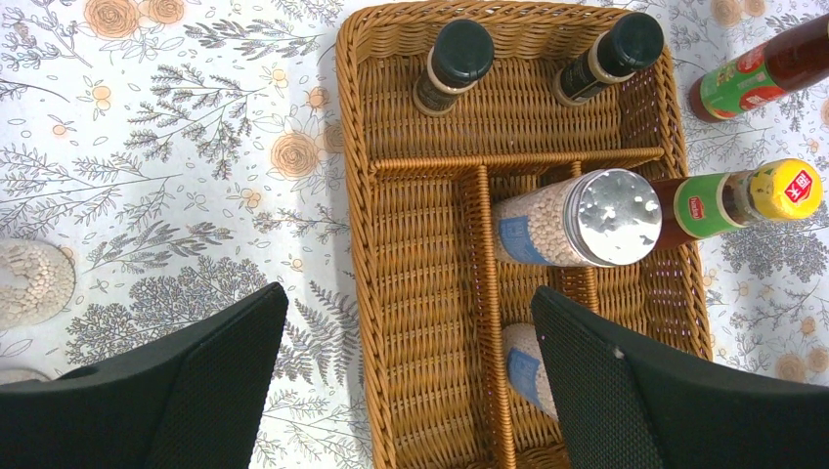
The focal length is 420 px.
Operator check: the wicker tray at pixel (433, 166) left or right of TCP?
Right
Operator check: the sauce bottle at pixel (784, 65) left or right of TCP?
Right
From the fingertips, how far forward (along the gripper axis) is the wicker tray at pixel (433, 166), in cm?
Approx. 16.8 centimeters
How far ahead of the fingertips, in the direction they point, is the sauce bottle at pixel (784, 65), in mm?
Approx. 256 millimeters
